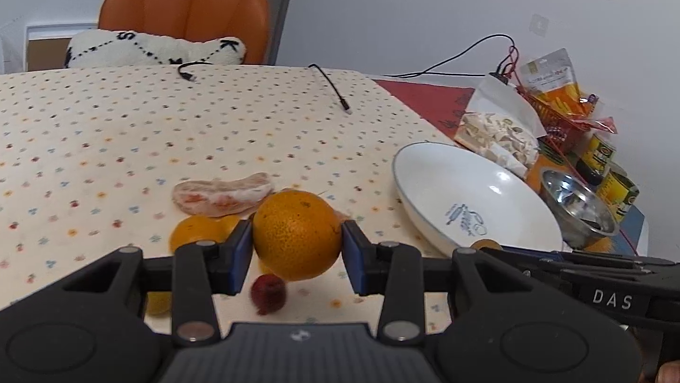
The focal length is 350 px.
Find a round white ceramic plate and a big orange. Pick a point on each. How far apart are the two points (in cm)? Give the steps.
Round white ceramic plate: at (506, 188), depth ≈ 37.3 cm
Big orange: at (298, 234), depth ≈ 13.8 cm
Gap in the image plane ≈ 25.2 cm
Depth gap = 37.3 − 13.8 = 23.5 cm
Distance = √(gap in the image plane² + depth gap²) = √(25.2² + 23.5²) = 34.5 cm
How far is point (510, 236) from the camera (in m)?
0.33
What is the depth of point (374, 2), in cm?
129.8
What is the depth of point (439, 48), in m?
1.06
